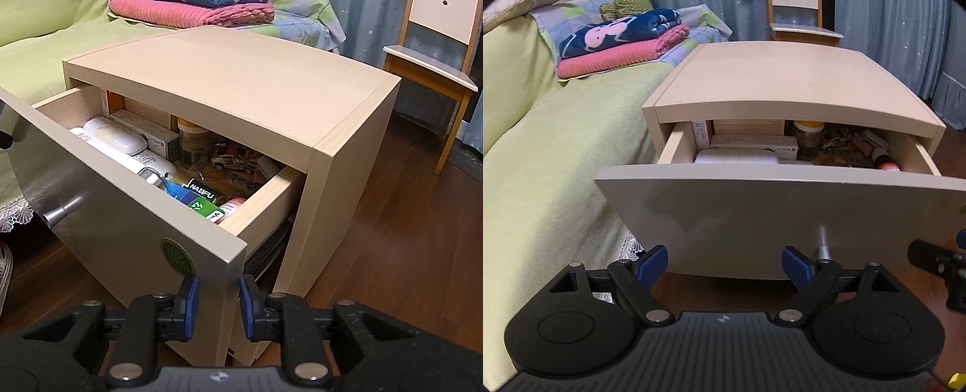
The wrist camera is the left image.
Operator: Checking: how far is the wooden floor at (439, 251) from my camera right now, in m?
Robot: 0.818 m.
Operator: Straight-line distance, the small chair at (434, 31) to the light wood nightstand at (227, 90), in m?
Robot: 1.442 m.
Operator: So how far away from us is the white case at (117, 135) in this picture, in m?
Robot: 0.384 m.
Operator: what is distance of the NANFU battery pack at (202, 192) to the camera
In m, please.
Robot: 0.354 m.
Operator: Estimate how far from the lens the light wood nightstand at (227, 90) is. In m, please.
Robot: 0.303 m.
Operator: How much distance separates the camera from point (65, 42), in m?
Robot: 0.742 m.
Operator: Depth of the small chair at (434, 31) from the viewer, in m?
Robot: 1.151 m.
